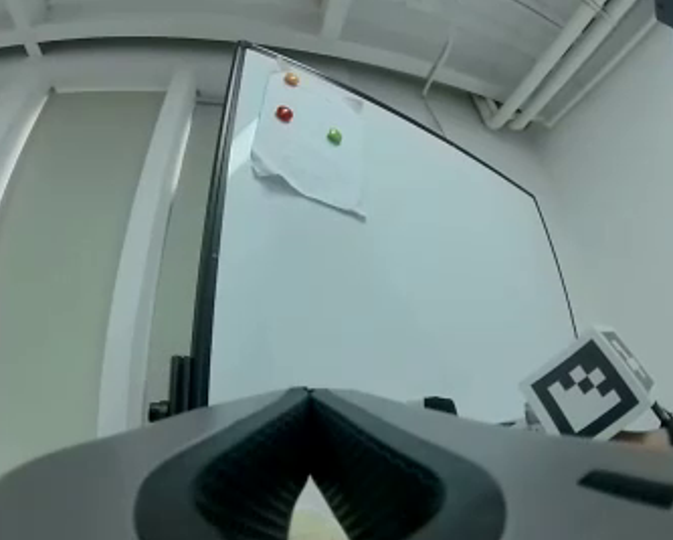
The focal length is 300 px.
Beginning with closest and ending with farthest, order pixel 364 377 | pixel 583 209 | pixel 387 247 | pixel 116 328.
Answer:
1. pixel 364 377
2. pixel 387 247
3. pixel 116 328
4. pixel 583 209

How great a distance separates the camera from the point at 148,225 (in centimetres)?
100.0

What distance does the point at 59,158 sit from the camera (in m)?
1.098

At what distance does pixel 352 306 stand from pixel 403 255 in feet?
0.507

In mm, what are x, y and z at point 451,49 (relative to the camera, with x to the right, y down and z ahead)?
(768, -1395, 1636)

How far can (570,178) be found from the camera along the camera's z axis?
5.911 feet

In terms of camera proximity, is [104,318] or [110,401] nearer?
[110,401]

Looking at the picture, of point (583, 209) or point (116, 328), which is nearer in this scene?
point (116, 328)

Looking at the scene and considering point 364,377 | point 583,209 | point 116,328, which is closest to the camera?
point 364,377

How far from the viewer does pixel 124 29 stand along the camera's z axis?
1111 millimetres

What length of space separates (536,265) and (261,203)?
89.7 cm

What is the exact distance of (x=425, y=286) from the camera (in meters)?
0.536

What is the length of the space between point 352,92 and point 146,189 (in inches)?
35.34

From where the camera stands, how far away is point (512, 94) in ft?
5.480

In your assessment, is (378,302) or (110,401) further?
(110,401)

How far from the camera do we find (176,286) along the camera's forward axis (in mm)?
1110

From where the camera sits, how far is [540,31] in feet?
4.846

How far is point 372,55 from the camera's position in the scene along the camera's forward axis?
1507mm

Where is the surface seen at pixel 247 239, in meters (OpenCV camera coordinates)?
(-0.112, -0.038, 0.373)

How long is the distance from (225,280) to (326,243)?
161 millimetres

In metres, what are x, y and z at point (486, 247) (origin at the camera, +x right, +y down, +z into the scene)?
(0.370, -0.052, 0.722)

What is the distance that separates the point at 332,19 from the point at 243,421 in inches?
70.59

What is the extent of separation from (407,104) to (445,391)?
1.743m
